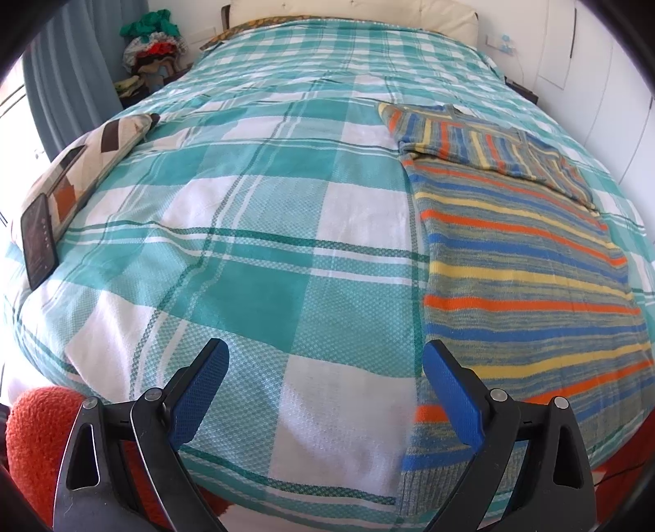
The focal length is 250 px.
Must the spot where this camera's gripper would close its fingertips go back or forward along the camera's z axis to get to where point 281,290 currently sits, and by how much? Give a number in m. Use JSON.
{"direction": "forward", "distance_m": 0.038}

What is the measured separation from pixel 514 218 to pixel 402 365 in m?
0.19

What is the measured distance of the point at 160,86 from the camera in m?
1.23

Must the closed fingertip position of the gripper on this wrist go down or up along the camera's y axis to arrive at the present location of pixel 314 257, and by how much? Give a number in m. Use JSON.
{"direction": "up", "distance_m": 0.045}

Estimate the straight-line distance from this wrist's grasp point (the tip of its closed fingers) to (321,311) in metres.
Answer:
0.03

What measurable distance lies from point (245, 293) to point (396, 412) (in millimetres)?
122

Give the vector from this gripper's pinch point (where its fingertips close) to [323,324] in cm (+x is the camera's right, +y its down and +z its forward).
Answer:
(0.0, -0.2, 2.3)

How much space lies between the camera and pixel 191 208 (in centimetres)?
22.0

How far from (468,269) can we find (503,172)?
18.9 centimetres

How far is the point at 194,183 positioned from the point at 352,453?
28.5cm

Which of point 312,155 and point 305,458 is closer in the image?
point 305,458

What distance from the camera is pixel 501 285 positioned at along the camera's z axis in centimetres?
16.1

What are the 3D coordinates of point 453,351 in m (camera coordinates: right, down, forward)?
(0.080, 0.049, 0.136)

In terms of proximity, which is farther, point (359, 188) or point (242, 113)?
point (242, 113)

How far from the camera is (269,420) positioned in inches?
4.28

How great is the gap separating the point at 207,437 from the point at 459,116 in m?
0.53

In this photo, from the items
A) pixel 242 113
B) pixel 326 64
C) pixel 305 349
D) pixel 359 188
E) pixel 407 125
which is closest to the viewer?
pixel 305 349

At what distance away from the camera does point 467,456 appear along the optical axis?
0.311 feet

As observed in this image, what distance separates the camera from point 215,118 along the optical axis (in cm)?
36.0

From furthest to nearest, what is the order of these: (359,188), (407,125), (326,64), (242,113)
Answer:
(326,64), (242,113), (407,125), (359,188)

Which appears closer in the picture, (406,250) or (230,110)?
(406,250)

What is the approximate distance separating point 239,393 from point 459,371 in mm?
104

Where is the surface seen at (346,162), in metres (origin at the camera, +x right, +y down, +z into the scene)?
(0.024, -0.117, 0.254)

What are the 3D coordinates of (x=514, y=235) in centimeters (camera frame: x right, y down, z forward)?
(17.9, -3.5, 18.7)

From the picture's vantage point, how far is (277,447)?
0.10 m

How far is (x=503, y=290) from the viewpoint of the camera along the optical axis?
0.520 ft

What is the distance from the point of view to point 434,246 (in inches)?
7.15
